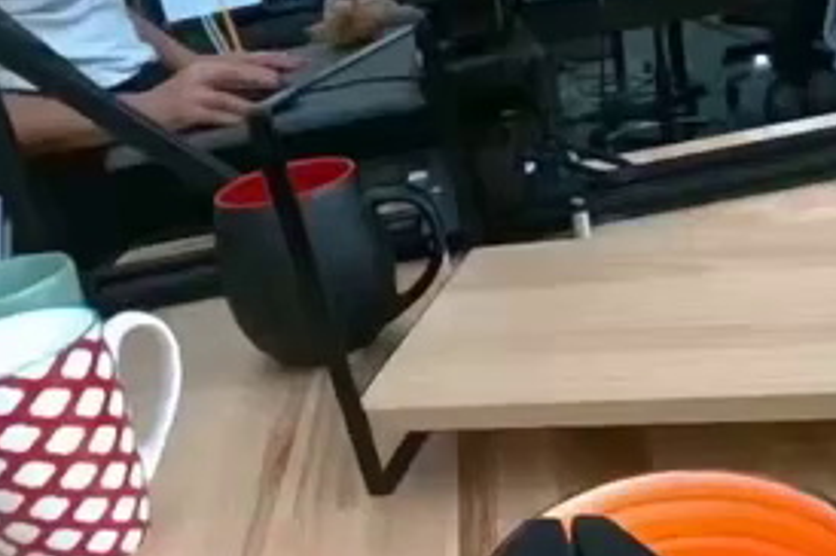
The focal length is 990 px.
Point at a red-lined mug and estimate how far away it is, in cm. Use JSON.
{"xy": [13, 395], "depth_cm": 39.0}
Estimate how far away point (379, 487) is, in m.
0.458
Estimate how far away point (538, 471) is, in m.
0.453
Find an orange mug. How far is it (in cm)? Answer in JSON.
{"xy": [758, 539], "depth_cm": 23.5}
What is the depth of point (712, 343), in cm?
43.3
